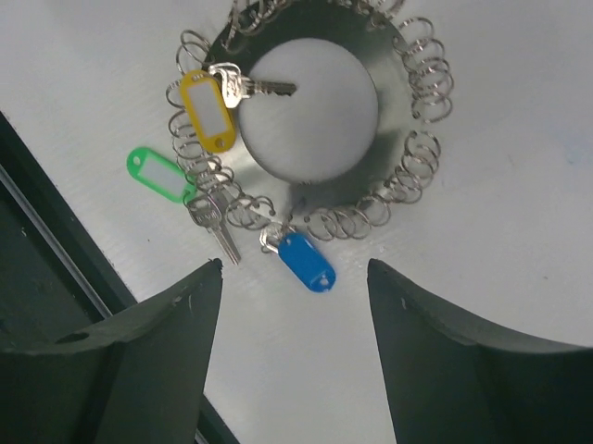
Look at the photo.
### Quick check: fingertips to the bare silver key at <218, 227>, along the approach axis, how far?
Approximately 74 millimeters.

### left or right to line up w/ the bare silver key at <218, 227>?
Left.

